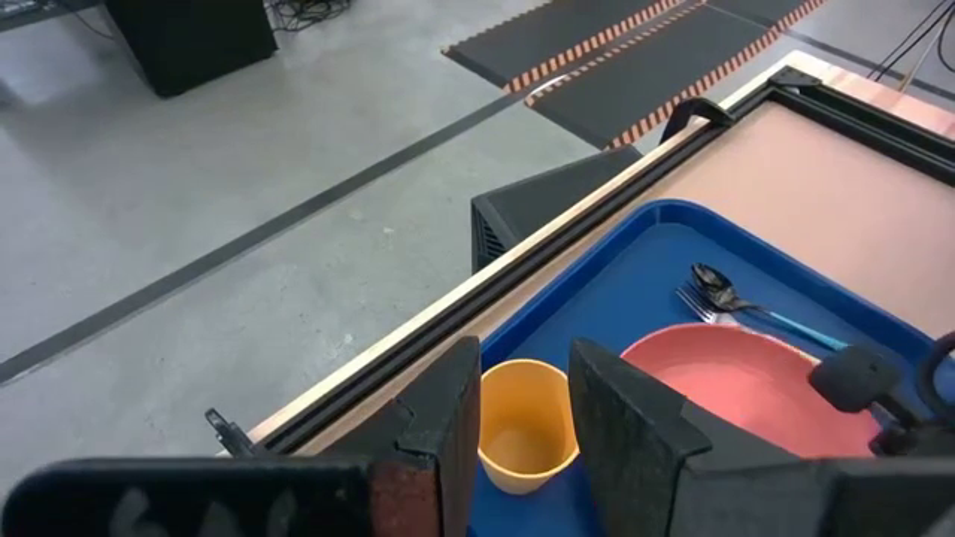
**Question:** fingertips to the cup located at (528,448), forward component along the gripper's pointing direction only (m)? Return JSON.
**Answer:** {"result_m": 0.252}

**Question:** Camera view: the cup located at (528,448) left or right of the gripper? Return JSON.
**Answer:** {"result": "right"}

